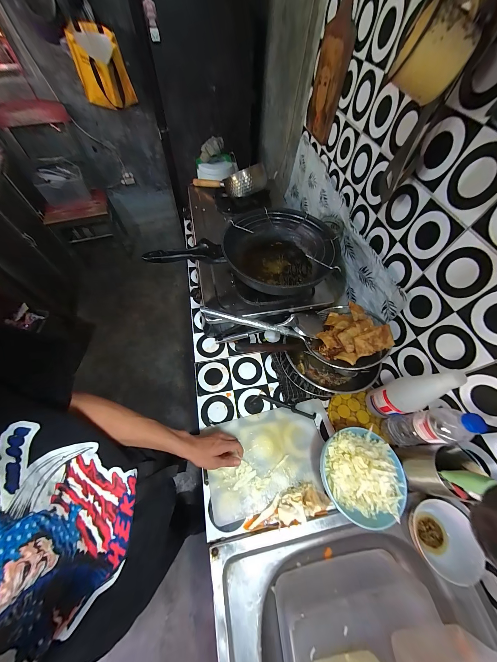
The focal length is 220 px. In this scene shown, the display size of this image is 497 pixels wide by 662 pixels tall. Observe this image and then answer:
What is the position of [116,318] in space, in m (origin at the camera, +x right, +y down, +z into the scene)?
(-0.923, -0.089, 1.504)

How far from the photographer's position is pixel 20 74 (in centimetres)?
102.6

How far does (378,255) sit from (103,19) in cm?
158.8

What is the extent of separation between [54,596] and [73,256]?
1.79 m

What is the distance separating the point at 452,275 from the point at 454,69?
27.7 cm

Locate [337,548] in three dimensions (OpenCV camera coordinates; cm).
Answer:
(21.2, 51.7, 51.1)

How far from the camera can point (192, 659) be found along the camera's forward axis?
860mm

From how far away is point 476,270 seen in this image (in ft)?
1.17

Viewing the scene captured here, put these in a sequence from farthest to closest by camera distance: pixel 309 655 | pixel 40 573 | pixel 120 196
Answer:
pixel 120 196
pixel 309 655
pixel 40 573

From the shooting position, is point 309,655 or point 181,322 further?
point 181,322

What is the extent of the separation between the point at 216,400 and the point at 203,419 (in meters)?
0.06

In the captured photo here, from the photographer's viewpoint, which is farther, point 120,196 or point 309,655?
point 120,196

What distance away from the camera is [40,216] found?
1338mm

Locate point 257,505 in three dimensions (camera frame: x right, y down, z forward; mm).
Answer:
(20, 380, 470)

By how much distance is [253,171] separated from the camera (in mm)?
710

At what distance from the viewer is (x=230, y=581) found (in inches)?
16.28

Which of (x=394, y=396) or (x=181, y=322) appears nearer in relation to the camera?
(x=394, y=396)

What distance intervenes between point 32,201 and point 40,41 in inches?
28.25

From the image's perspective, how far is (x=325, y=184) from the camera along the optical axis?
71.3 cm

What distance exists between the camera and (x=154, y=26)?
786 millimetres

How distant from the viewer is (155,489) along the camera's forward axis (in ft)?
1.31

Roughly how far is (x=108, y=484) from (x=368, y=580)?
499mm

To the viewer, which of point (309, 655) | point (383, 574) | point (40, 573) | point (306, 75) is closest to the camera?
point (40, 573)
